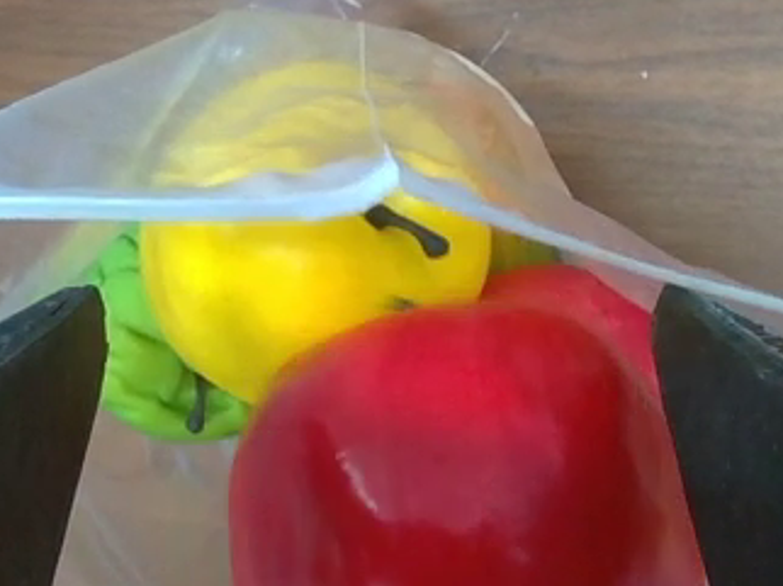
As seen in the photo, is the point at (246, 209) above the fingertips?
yes
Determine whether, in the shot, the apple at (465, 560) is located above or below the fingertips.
below
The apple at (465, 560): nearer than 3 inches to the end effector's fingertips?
yes
